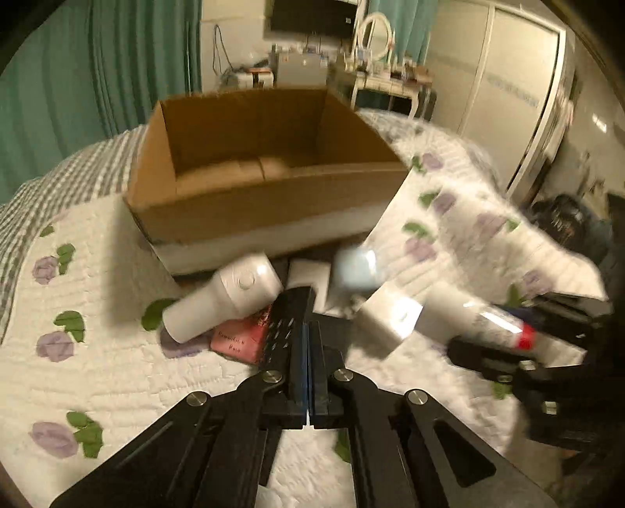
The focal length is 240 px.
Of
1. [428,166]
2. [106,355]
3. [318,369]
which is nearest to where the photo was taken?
[318,369]

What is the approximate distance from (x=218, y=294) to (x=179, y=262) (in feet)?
0.134

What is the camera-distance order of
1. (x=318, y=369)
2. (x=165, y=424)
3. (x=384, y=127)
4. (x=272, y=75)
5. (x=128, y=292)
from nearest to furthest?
(x=165, y=424)
(x=318, y=369)
(x=128, y=292)
(x=384, y=127)
(x=272, y=75)

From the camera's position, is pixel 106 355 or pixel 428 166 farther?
pixel 428 166

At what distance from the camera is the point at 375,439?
0.158 feet

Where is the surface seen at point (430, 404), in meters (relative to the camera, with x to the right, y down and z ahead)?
(0.040, 0.043, 0.058)

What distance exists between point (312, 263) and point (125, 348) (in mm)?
194

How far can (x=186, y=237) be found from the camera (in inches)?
5.77

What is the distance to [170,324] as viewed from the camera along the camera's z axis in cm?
16.5

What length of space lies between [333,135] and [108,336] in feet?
1.108

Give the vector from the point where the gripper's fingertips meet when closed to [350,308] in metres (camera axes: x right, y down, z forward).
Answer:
(0.046, 0.004, 0.094)

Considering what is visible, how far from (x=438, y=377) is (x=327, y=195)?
0.192 m

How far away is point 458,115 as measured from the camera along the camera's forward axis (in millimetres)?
1580

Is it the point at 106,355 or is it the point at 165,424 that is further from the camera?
the point at 106,355

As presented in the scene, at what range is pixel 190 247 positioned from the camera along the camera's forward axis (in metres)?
0.156

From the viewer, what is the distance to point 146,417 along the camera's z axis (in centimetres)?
12.9

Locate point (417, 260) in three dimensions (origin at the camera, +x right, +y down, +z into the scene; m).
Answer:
(0.133, -0.008, 0.258)

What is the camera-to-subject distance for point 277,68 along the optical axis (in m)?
1.236

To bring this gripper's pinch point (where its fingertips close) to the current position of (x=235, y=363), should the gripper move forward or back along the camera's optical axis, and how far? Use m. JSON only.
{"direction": "forward", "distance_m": 0.048}

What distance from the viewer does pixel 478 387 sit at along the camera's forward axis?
0.568 feet

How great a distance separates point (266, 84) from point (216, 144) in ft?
4.918

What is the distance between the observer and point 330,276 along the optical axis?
23.5 centimetres

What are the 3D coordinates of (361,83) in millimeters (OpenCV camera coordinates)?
(459, -1427, 1423)

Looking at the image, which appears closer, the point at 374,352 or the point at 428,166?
the point at 374,352

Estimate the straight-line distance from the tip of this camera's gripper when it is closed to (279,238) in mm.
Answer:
85

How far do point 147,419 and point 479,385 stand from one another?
30.3cm

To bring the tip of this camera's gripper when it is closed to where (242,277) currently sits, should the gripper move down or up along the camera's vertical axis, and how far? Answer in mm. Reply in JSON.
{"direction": "up", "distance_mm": 28}
